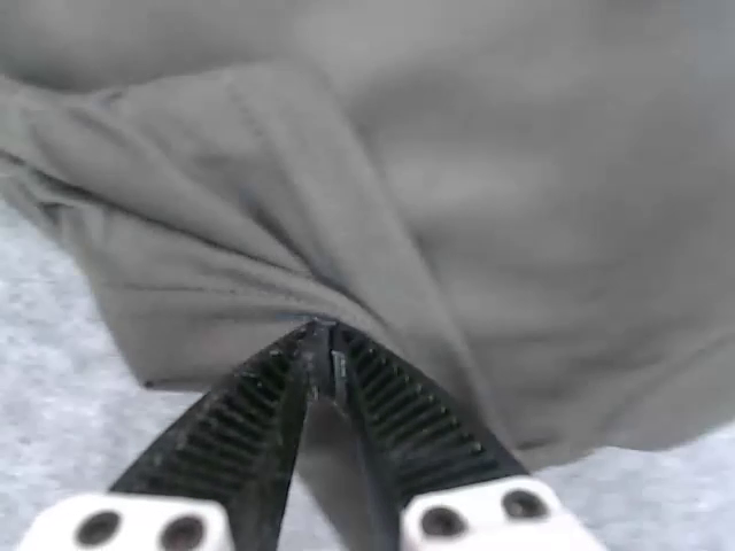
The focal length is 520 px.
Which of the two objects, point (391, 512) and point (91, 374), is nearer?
point (391, 512)

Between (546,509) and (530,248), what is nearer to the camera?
(546,509)

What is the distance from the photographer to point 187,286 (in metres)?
0.12

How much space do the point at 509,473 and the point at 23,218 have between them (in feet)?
0.38

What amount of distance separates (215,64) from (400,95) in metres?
0.04

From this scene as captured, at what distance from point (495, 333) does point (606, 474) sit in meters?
0.08

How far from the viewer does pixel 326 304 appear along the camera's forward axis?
12.8cm

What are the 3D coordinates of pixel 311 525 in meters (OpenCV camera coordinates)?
(-0.016, 0.082, 0.169)

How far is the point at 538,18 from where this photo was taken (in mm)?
108

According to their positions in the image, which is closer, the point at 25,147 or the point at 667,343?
the point at 25,147

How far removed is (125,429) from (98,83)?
0.09 m

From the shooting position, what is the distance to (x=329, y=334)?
12.9cm

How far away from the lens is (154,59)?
10.8 cm

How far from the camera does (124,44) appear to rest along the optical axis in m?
0.11

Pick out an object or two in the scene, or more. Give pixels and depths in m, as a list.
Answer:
- olive shirt [458, 230]: 0.125 m

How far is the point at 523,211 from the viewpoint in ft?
0.41

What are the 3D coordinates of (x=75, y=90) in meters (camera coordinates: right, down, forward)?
(-0.060, -0.038, 0.111)

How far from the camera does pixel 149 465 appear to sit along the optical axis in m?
0.08
